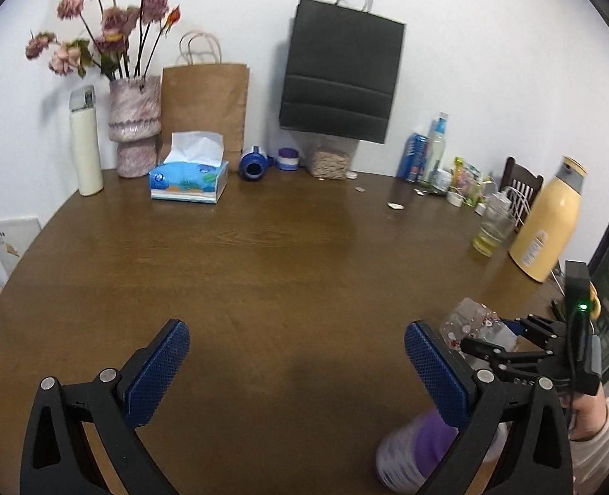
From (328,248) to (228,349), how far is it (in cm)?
21.6

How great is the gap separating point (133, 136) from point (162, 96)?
11.9 centimetres

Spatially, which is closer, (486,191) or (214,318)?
(214,318)

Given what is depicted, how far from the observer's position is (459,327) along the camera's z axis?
24.6cm

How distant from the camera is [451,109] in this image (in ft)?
2.162

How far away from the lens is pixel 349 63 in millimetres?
434

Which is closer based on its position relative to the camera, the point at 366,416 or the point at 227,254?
the point at 366,416

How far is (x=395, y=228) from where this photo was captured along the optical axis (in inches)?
18.83

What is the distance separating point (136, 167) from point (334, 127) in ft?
1.495

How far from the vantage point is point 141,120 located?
0.406 metres

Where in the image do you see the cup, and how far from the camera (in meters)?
(470, 319), 0.238 meters

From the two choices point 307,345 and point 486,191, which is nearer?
point 307,345

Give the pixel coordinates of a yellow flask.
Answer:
(546, 224)

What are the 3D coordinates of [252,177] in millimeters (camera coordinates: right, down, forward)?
(-111, -150, 526)

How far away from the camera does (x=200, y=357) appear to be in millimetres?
204

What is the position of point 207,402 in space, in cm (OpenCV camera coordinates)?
(-7.8, 12.8, 17.2)

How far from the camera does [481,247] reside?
1.553 ft

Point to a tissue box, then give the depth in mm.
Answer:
(190,183), 397 mm

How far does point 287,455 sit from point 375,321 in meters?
0.179

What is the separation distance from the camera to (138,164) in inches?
18.28
